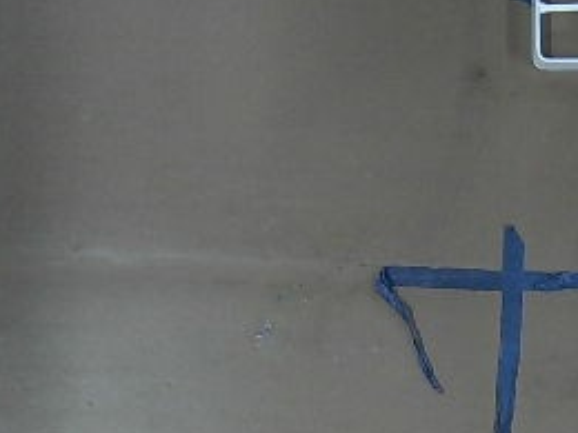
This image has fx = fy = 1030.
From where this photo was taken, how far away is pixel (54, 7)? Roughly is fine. 53 cm.
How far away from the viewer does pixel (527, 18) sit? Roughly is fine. 50 cm.
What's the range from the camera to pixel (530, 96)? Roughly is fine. 50 cm.
